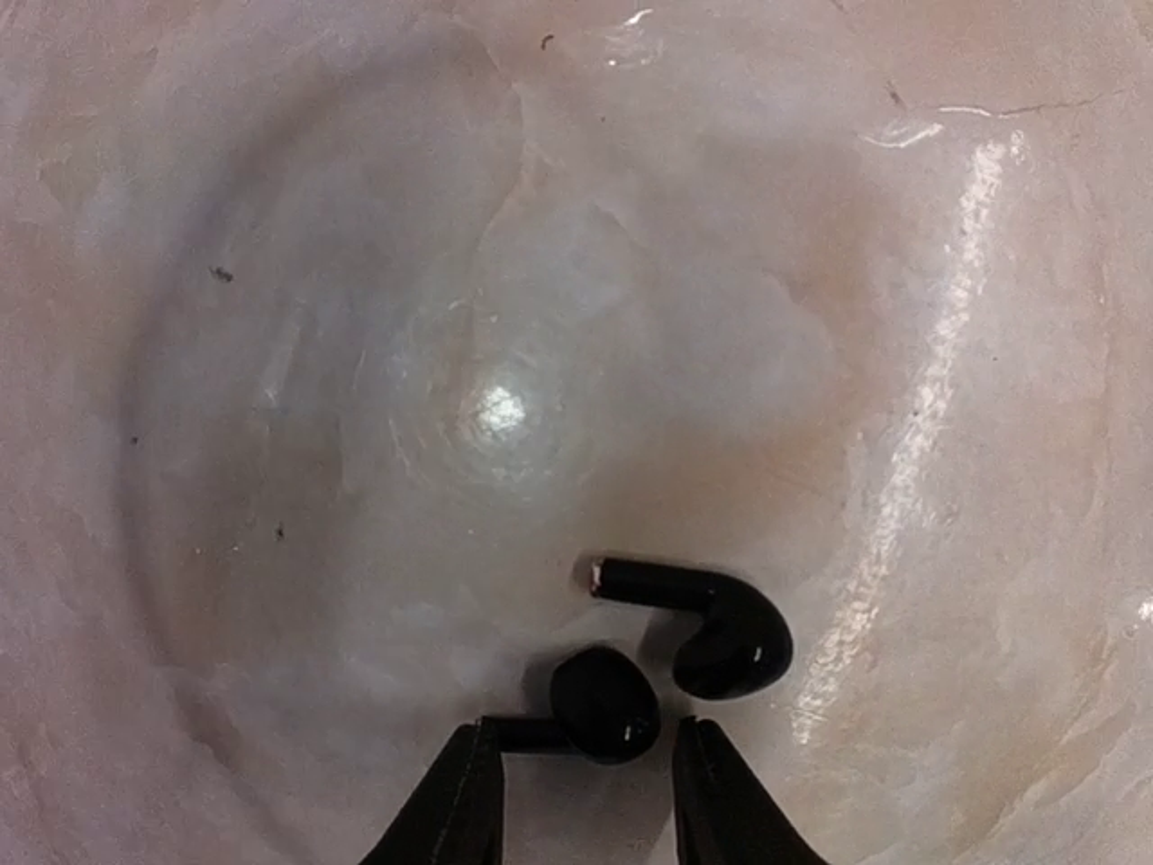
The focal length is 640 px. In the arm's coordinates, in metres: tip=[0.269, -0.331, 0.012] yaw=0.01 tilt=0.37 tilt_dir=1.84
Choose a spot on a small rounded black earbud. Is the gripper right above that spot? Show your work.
Small rounded black earbud: pixel (606, 710)
Spot straight below the gripper: (586, 748)
Error right in the image: about 0.003 m
Error up in the image: about 0.008 m
Image right, in the arm's axes = (cos(yaw), sin(yaw)) = (cos(0.01), sin(0.01)) = (1.000, 0.010)
Image up, in the arm's axes = (-sin(yaw), cos(yaw)) = (-0.010, 1.000)
Move = error right * image right + error up * image up = 0.003 * (1.000, 0.010) + 0.008 * (-0.010, 1.000) = (0.003, 0.008) m
Goal = tip + move = (0.269, -0.331) + (0.003, 0.008) = (0.272, -0.323) m
Length of the move = sqrt(0.003^2 + 0.008^2) = 0.009 m
Lined up (within 0.02 m)? 0.009 < 0.02, so yes
